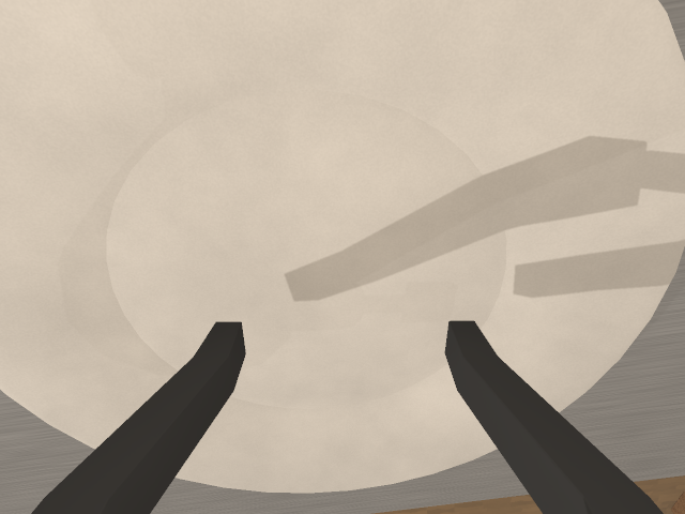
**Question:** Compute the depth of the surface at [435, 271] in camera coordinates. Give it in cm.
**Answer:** 16.5 cm

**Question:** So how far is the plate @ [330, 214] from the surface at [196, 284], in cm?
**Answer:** 6.1 cm

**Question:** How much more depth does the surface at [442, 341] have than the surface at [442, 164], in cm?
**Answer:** 4.9 cm

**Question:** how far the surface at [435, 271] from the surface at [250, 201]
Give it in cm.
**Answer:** 7.6 cm

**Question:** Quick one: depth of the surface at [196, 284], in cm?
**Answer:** 16.3 cm

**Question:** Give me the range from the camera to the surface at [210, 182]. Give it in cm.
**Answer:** 13.9 cm

